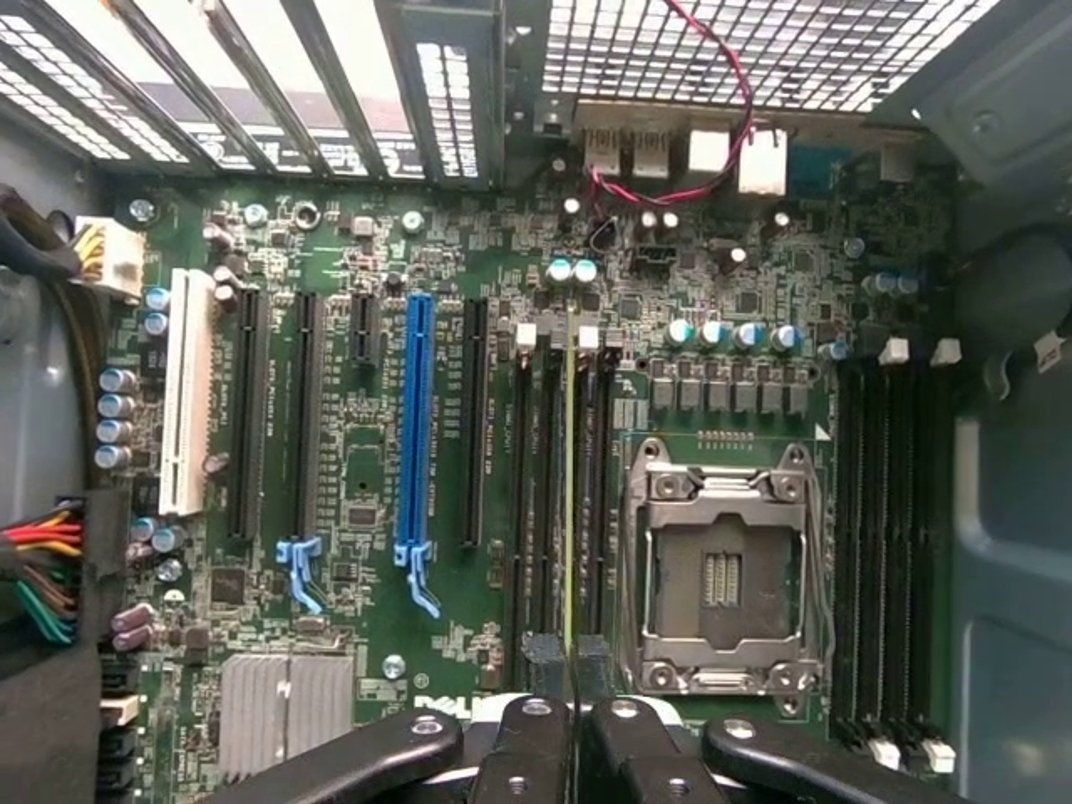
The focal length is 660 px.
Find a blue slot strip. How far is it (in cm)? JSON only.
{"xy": [414, 451], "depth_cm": 24.1}
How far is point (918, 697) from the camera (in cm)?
24.8
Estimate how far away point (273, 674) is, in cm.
23.3
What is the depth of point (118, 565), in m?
0.231
